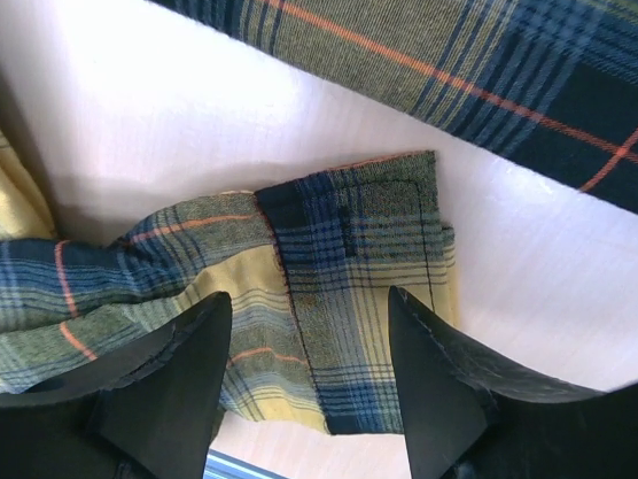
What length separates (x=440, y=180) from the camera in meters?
0.135

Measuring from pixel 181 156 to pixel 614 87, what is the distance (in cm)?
12.6

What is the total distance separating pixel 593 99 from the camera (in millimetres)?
109

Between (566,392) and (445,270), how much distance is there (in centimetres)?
8.3

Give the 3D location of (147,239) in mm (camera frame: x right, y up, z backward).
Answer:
(-57, 0, -151)

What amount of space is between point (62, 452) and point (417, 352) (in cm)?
7.1

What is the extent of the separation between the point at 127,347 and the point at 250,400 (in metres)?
0.119

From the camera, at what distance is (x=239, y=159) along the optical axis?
148 mm

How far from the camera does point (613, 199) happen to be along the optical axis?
0.403 feet

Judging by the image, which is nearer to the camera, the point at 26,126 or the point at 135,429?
the point at 135,429

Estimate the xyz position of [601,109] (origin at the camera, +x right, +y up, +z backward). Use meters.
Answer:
(0.070, 0.032, -0.110)

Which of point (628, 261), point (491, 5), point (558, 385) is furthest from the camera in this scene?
point (628, 261)

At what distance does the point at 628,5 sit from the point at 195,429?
0.137 metres

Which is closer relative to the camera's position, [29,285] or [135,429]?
[135,429]

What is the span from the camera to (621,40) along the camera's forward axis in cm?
10.2

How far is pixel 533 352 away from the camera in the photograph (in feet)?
0.537

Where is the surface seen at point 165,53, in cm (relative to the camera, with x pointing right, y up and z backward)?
(-4.5, 5.5, -13.4)

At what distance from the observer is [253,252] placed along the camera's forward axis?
15.3 cm

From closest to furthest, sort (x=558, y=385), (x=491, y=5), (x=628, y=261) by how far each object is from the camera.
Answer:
(x=558, y=385), (x=491, y=5), (x=628, y=261)

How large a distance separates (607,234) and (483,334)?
0.179 feet

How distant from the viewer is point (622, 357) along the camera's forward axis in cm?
15.6

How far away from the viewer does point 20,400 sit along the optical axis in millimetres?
64

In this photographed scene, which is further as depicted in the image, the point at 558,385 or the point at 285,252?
the point at 285,252
